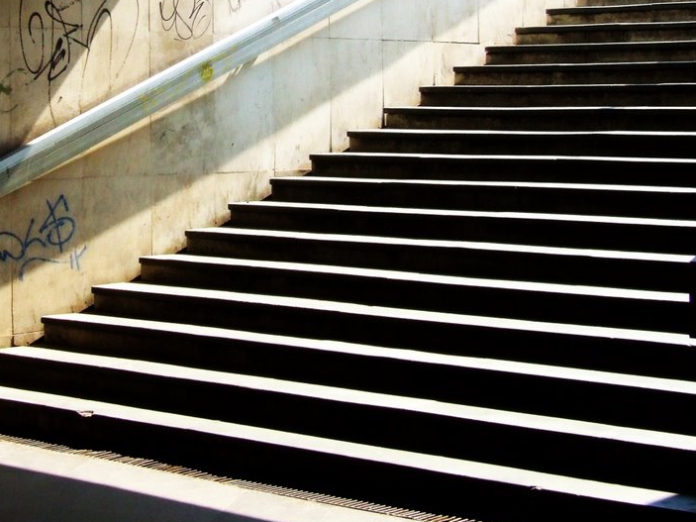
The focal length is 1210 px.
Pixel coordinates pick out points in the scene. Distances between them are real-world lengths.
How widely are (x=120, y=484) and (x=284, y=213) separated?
310cm

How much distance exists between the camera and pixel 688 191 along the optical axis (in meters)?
7.13

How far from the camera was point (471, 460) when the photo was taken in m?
5.70

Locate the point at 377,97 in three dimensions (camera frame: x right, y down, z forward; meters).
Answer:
(0.24, -1.31, 9.64)

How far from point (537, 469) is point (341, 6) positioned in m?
4.67

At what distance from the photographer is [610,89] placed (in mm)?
8823

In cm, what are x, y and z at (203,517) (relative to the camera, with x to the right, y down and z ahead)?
(-64, 113, 532)

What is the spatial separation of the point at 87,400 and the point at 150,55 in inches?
105

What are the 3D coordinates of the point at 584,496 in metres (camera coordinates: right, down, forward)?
(0.98, 0.98, 5.10)

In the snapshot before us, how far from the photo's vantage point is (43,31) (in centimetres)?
788

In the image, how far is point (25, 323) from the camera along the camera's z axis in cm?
791

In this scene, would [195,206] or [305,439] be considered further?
[195,206]

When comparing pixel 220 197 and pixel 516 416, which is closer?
pixel 516 416

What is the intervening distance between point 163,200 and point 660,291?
3.67m

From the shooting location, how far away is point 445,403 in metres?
6.08

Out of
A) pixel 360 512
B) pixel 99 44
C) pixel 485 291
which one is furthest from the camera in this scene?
pixel 99 44

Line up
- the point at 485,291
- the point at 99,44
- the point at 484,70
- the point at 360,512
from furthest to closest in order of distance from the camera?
the point at 484,70 → the point at 99,44 → the point at 485,291 → the point at 360,512

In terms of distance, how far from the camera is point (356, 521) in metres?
5.28

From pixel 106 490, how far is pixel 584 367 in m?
2.41

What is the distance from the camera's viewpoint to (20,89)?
7810 mm

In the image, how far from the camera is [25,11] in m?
7.78

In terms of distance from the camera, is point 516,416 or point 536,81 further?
point 536,81

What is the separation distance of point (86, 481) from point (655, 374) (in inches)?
110
